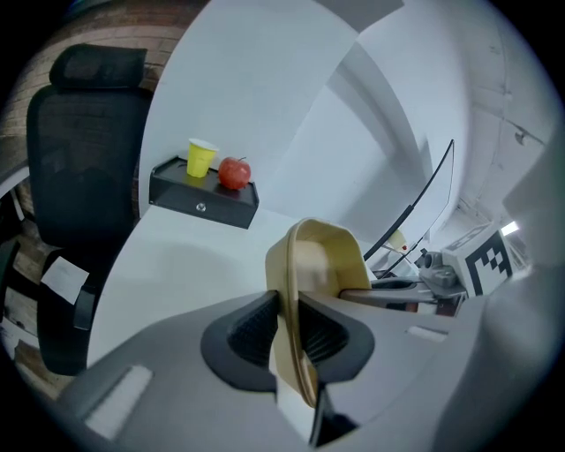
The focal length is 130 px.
Q: How far is the thin tan wall near [290, 284] from pixel [396, 188]? [cm] Number only.
A: 134.5
Q: From the camera's point of view, which is nearer: pixel [275, 208] or the thin tan wall near [290, 284]?
A: thin tan wall near [290, 284]
Q: camera to pixel [396, 188] distance pls
[cm] Number only.
A: 93.3
Q: What depth does the camera see pixel [240, 300] at? [cm] Number only.
A: 8.7
Q: So is pixel [245, 116] further from the camera than 60 centimeters, would you say? Write 1 for yes and 0 for no.
A: 0
